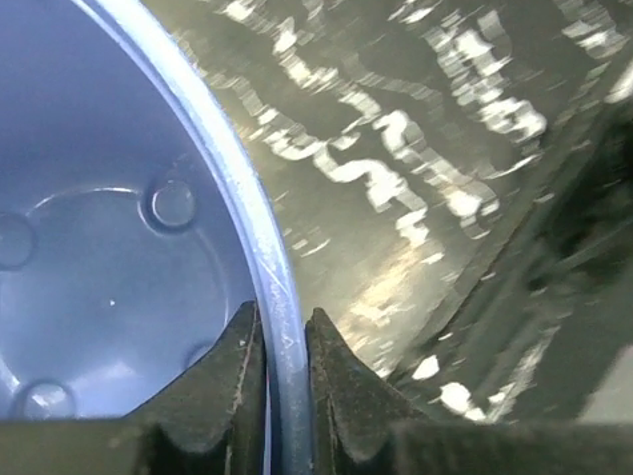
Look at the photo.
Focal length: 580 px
Estimate how far from the lens pixel (175, 422) is.
(A) 149 millimeters (B) 75 millimeters (C) 38 millimeters (D) 19 millimeters
Answer: (B) 75 millimeters
Pixel (560, 148) is how far from pixel (565, 176)?
(A) 33 millimeters (B) 21 millimeters
Answer: (B) 21 millimeters
Depth to pixel (483, 330), please.
(A) 416 millimeters (B) 223 millimeters (C) 119 millimeters
Answer: (A) 416 millimeters
